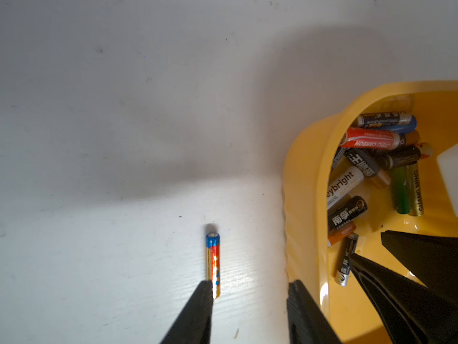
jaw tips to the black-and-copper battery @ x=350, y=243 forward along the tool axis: 6.7 centimeters.
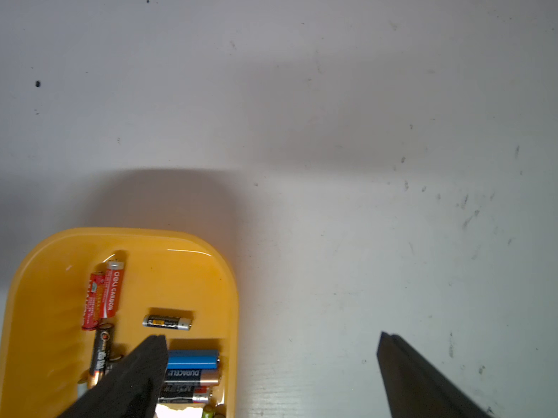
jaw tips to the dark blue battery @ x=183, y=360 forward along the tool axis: 7.1 centimeters.
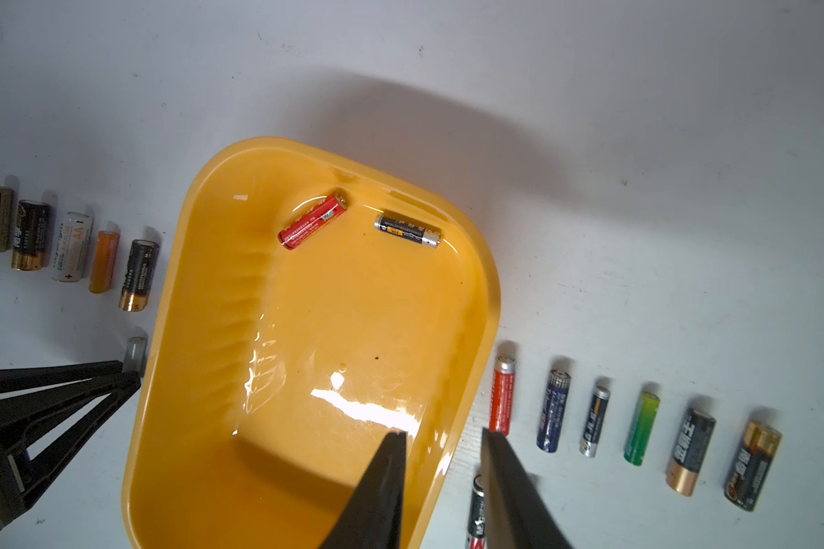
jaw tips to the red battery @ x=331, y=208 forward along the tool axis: 12.8 centimeters.
